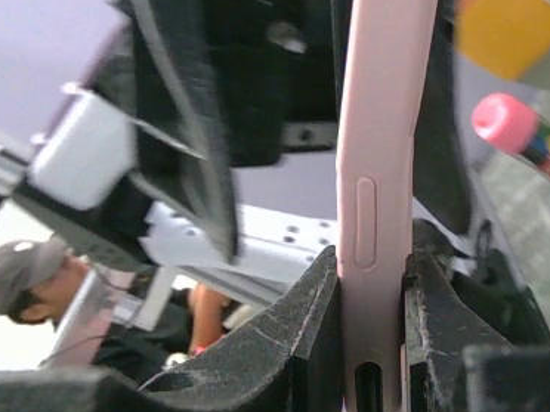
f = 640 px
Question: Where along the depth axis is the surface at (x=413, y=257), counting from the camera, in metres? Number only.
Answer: 0.134

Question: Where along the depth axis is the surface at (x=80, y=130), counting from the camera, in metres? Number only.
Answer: 0.475

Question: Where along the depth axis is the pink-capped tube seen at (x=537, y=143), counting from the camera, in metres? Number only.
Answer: 0.490

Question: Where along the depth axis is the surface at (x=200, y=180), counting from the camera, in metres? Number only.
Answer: 0.230

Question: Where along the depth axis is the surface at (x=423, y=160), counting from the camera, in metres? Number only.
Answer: 0.230

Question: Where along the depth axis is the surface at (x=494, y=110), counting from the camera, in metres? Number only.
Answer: 0.493

